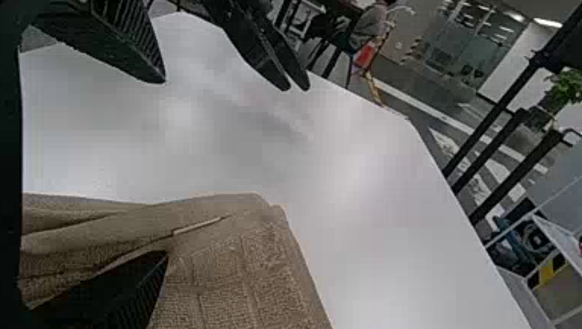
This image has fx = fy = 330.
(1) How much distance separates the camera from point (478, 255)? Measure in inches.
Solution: Approximately 16.2 inches.
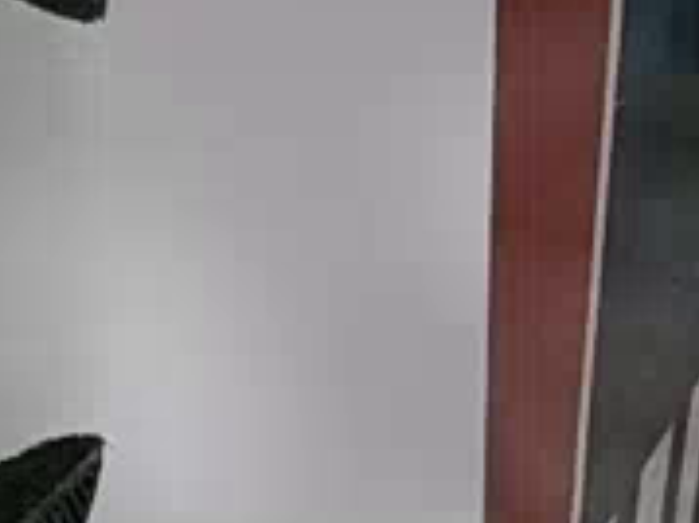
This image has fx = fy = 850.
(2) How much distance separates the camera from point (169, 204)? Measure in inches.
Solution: Approximately 11.9 inches.
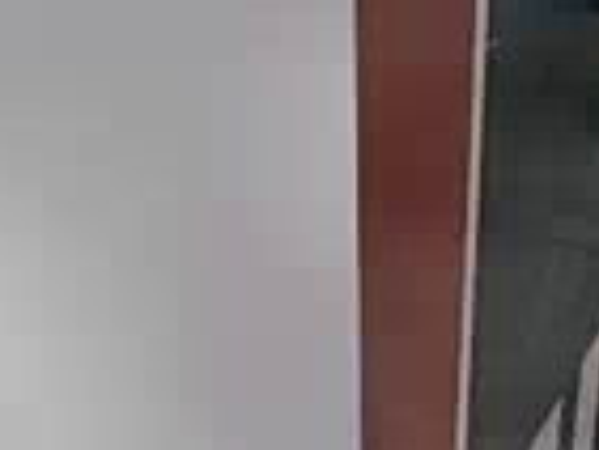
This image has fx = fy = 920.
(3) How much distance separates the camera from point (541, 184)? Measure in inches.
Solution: Approximately 148.0 inches.
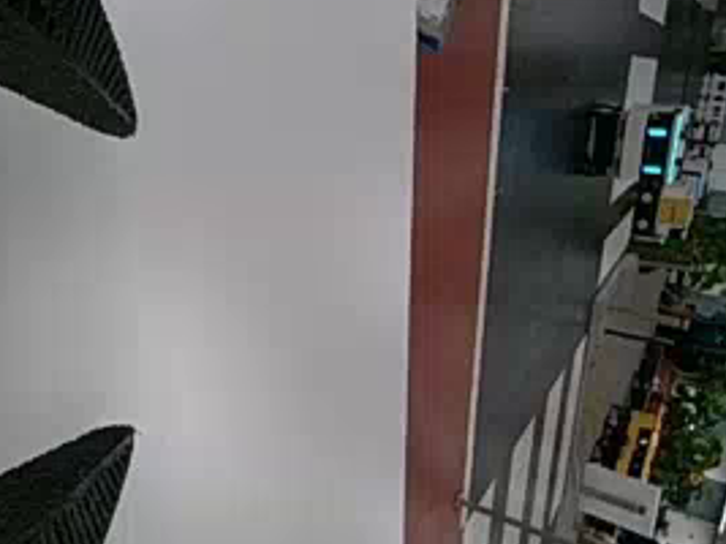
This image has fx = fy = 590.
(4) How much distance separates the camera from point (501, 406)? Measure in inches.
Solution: Approximately 147.2 inches.
